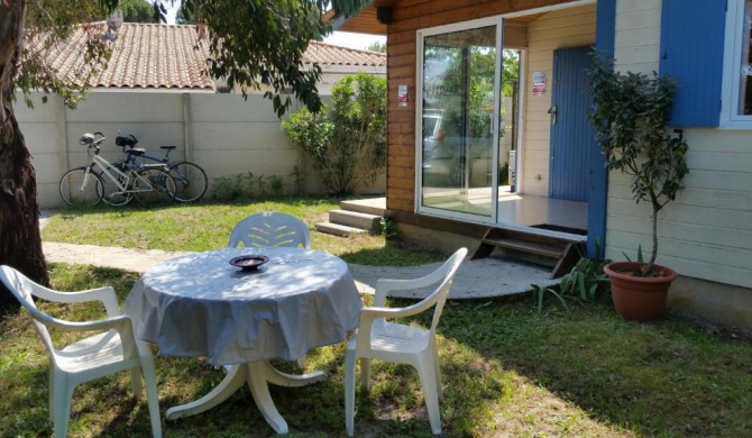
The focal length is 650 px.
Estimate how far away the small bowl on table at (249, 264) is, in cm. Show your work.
Edge pixels: (229, 263), (268, 258)
Real size ~ 20.3 cm
Size in pixels = sqrt((268 - 229)**2 + (263 - 258)**2) = 39 px
Depth = focal length * real size / size in pixels = 650 * 20.3 / 39 = 338.3 cm
